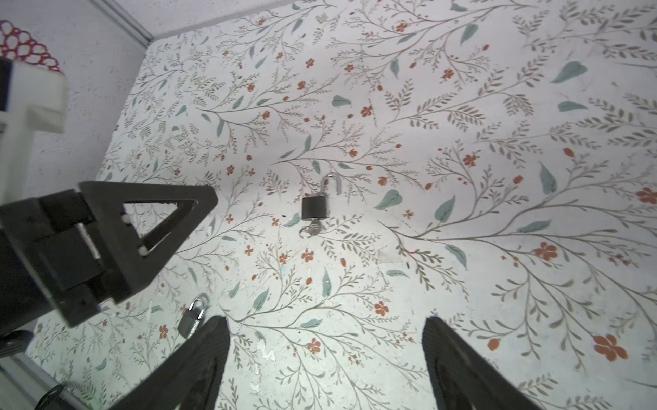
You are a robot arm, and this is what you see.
please estimate depth for pixel (x=382, y=149)
Tell me briefly.
Roughly 0.298 metres.
Which object, pixel (x=156, y=123) or pixel (x=379, y=149), has more distance to the camera? Tell me briefly.
Pixel (x=156, y=123) is further.
Length of the straight line joining pixel (x=382, y=149) and pixel (x=105, y=346)? Tell me briefly.
I get 0.528 metres.
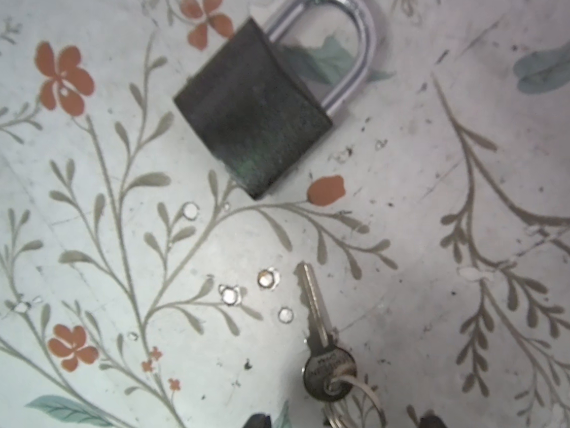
please estimate depth for pixel (x=333, y=383)
Tell me briefly.
Roughly 0.099 metres.
Length of the straight line joining pixel (x=501, y=130) and pixel (x=309, y=191)? Tell me briefly.
I get 0.054 metres.
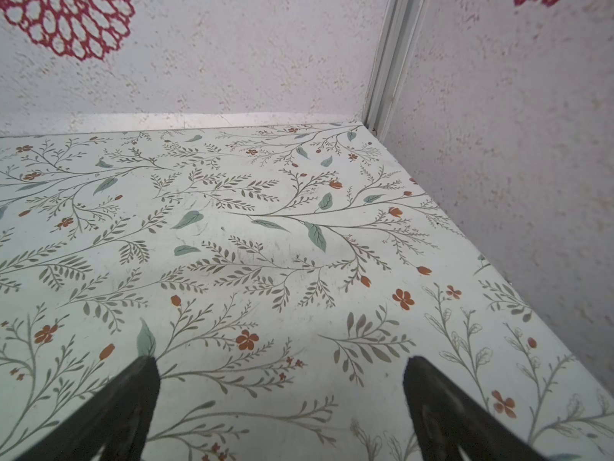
please estimate depth for pixel (x=314, y=401)
Tell me briefly.
Roughly 0.159 metres.
Length of the straight line joining pixel (x=501, y=174) and pixel (x=314, y=401)? Tell me briefly.
I get 0.287 metres.
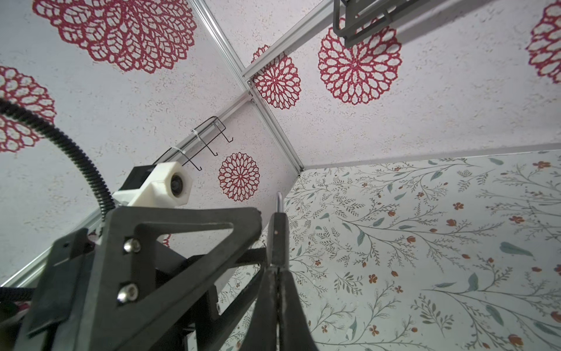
please estimate depth for pixel (x=247, y=225)
Tell me briefly.
Roughly 0.106 metres.
Length of the straight line joining pixel (x=110, y=101) and pixel (x=128, y=192)? Tell me briefly.
I get 0.498 metres.
